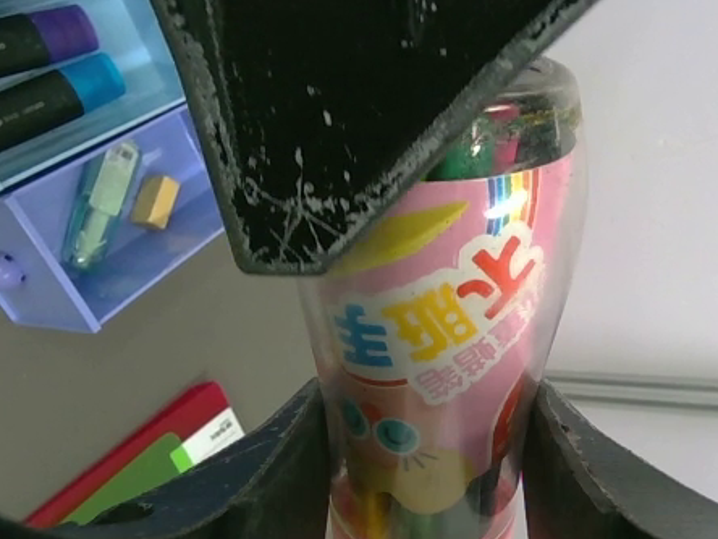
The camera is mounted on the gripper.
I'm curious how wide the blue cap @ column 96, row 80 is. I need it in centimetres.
about 3 centimetres
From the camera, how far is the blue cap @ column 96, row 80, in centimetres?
about 37 centimetres
